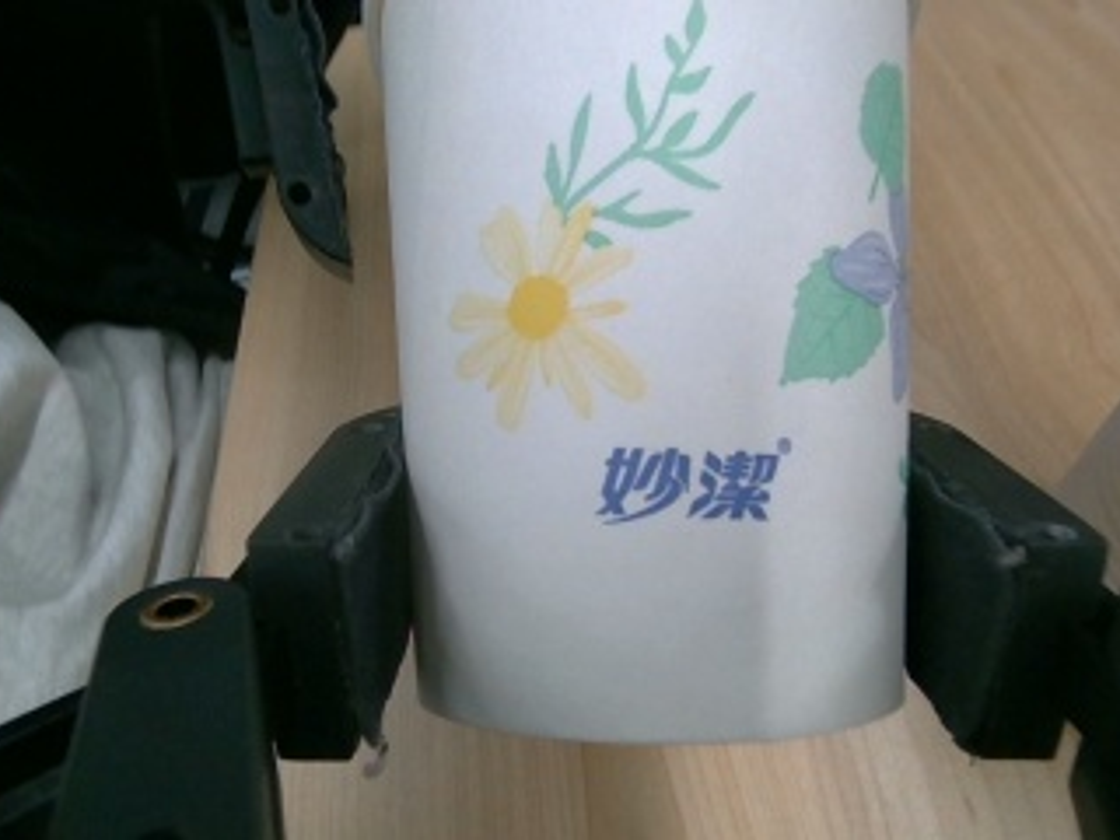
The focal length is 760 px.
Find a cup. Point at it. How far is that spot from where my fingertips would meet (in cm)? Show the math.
Where the fingertips would meet: pixel (636, 463), depth ≈ 11.2 cm
Cup: pixel (645, 148), depth ≈ 6.9 cm
Forward = object depth − fingertip depth = 6.9 − 11.2 = -4.3 cm
Right of the fingertips ≈ -0.3 cm
Down from the fingertips ≈ -3.1 cm
Total distance = √(forward² + right² + down²) = √((-4.3)² + (-0.3)² + (-3.1)²) = 5.3 cm
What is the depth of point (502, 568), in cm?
7.6
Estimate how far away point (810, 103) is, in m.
0.07
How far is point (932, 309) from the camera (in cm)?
27.0
